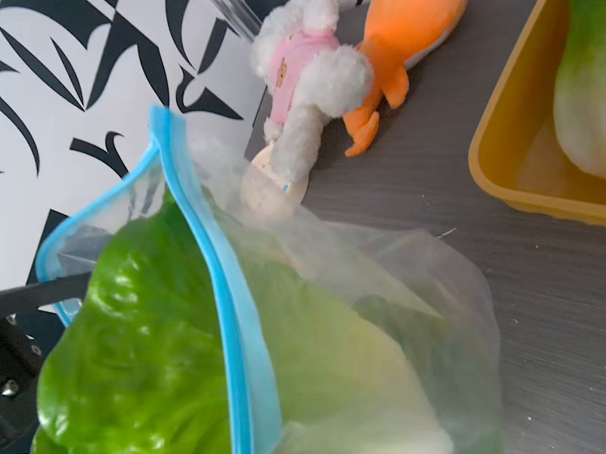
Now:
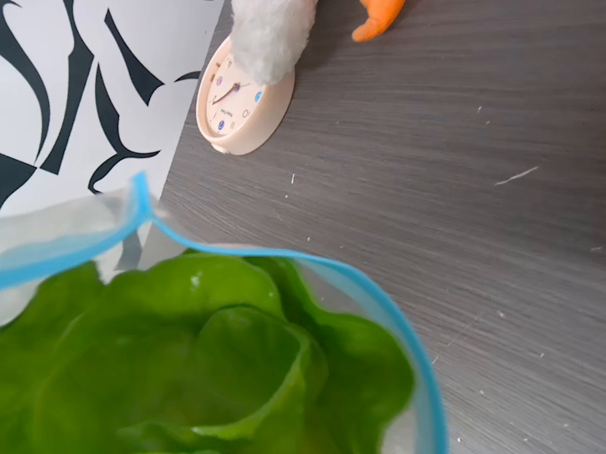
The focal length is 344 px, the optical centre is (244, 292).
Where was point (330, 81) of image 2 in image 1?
[333, 178]
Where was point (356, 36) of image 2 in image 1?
[347, 153]
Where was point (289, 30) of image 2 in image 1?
[306, 153]
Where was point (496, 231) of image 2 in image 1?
[437, 264]
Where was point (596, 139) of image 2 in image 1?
[481, 212]
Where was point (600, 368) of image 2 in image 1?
[496, 335]
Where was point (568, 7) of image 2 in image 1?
[461, 144]
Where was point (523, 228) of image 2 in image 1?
[451, 261]
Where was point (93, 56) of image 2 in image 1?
hidden
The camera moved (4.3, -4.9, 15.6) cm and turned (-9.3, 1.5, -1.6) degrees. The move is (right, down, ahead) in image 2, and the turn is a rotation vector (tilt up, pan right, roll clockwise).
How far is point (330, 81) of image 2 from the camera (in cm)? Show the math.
In image 1: (333, 178)
Lens distortion: small, but non-square pixels can throw off triangulation
Depth: about 33.1 cm
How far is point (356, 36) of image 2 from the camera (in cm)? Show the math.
In image 1: (347, 153)
Lens distortion: small, but non-square pixels can throw off triangulation
Depth: about 29.7 cm
